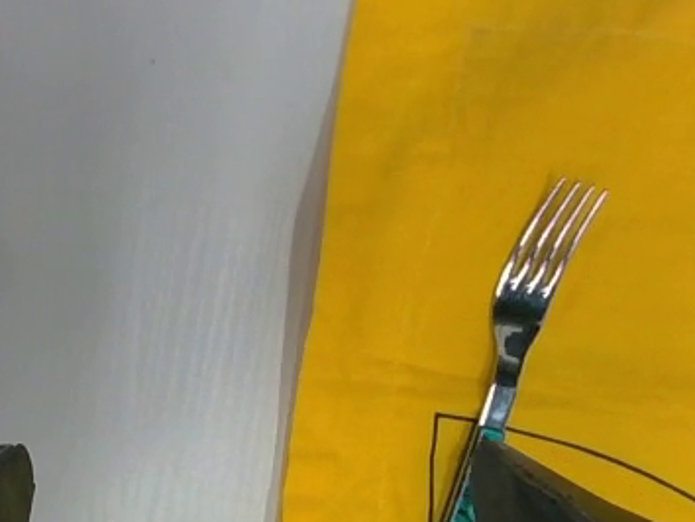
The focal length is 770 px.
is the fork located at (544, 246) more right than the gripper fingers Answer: Yes
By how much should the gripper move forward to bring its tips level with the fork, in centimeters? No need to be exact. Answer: 15 centimetres
